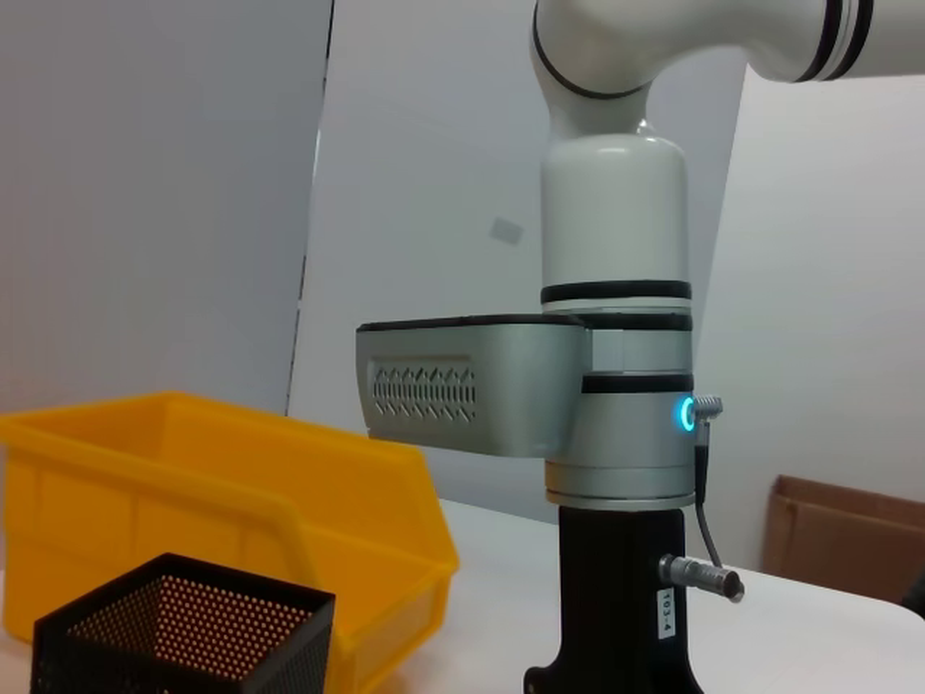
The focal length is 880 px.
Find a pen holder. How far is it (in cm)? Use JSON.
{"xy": [177, 631], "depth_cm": 33.7}
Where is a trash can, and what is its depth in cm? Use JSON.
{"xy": [217, 492], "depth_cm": 40.4}
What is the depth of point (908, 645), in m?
0.635
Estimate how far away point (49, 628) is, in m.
0.274
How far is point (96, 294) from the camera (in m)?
0.602
